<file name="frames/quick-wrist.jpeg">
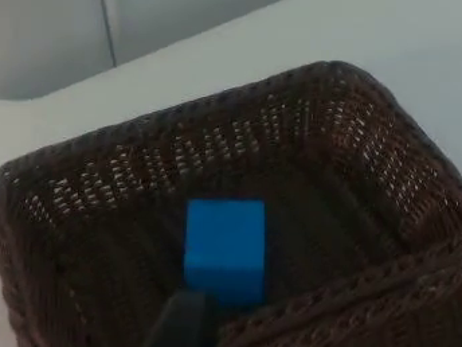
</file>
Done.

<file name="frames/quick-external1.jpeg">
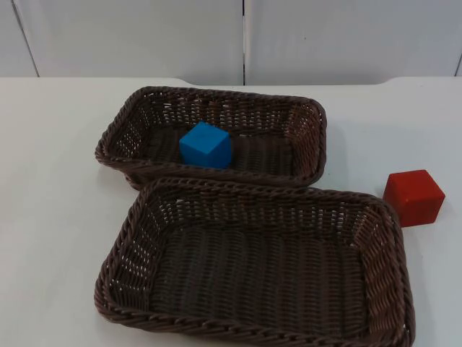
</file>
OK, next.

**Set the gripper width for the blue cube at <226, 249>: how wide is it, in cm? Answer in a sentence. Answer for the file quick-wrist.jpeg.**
I'd estimate 4.9 cm.

